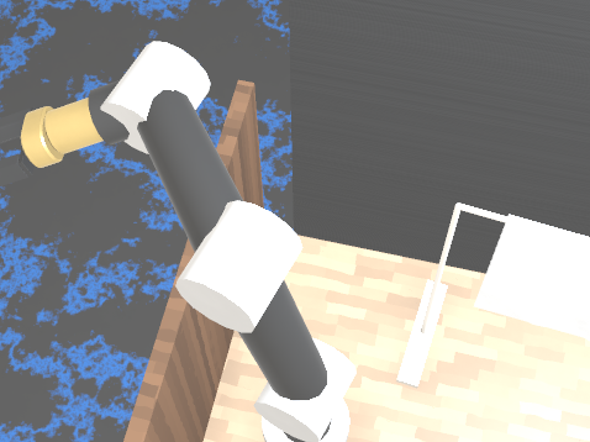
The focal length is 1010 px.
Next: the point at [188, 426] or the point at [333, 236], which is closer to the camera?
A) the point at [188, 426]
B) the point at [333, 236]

A) the point at [188, 426]

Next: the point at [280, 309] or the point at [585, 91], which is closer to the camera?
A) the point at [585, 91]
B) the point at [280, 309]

B) the point at [280, 309]

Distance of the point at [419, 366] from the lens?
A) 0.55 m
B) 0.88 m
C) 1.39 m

C) 1.39 m

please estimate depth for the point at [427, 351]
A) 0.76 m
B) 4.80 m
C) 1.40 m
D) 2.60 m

C) 1.40 m

